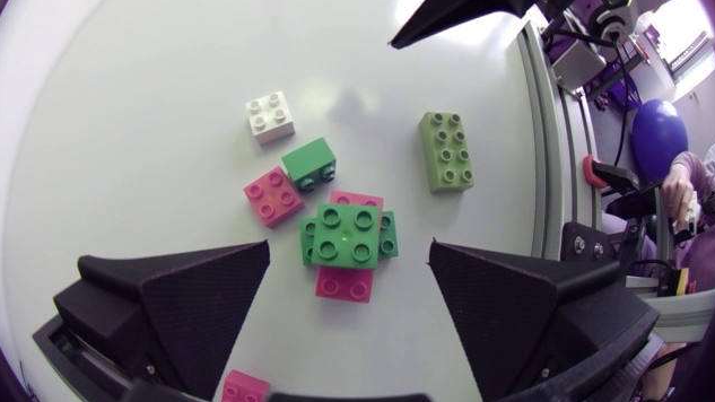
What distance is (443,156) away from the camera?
0.186m

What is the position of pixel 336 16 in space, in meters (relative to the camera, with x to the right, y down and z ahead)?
(-0.022, -0.201, 0.228)

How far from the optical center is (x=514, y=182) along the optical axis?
0.688 ft

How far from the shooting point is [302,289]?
175mm

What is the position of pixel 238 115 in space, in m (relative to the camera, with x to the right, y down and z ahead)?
(-0.101, -0.072, 0.194)

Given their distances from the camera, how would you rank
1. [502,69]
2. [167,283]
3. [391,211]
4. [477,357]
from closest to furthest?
1. [167,283]
2. [477,357]
3. [391,211]
4. [502,69]

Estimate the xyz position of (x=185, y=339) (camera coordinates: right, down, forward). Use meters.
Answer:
(-0.044, 0.038, 0.049)

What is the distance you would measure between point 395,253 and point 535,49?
294mm

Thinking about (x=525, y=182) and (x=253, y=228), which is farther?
(x=525, y=182)

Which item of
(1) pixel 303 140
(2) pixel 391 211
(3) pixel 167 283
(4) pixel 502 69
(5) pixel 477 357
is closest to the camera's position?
(3) pixel 167 283

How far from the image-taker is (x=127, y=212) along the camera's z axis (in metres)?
0.166

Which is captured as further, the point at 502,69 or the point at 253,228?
the point at 502,69

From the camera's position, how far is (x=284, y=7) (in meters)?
0.225

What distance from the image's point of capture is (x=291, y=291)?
174mm

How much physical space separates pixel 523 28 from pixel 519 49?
35 millimetres

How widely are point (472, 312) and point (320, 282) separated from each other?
0.086m

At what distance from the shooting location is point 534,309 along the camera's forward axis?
4.7cm

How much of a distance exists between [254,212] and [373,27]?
22.1 centimetres

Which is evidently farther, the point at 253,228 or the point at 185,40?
the point at 185,40

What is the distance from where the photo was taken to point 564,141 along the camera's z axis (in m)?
0.183

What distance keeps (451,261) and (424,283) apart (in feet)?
0.333

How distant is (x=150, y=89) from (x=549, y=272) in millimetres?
333

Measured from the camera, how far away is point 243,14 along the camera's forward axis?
8.62 inches
